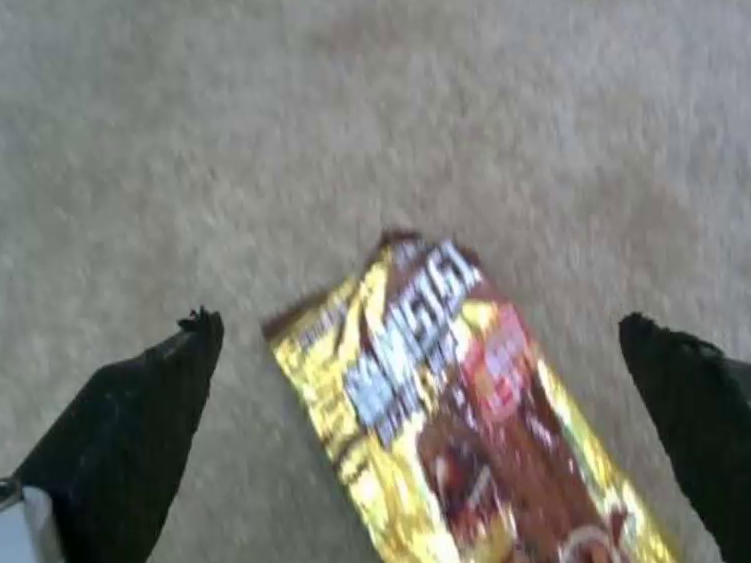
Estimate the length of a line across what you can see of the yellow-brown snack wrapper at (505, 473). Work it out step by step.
True span: about 6.9 cm
Edge pixels: (381, 557), (586, 420)
Span in pixels = sqrt((586 - 381)^2 + (557 - 420)^2) = 247 px
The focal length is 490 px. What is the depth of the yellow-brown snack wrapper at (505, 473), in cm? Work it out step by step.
Distance from the camera = focal length * true span / span in pixels = 490 * 6.9 / 247 = 13.7 cm
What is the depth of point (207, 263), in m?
0.184
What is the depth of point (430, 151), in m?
0.207
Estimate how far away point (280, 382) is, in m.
0.164
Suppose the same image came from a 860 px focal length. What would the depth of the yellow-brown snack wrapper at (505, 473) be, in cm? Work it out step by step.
Distance from the camera = focal length * true span / span in pixels = 860 * 6.9 / 247 = 24.0 cm
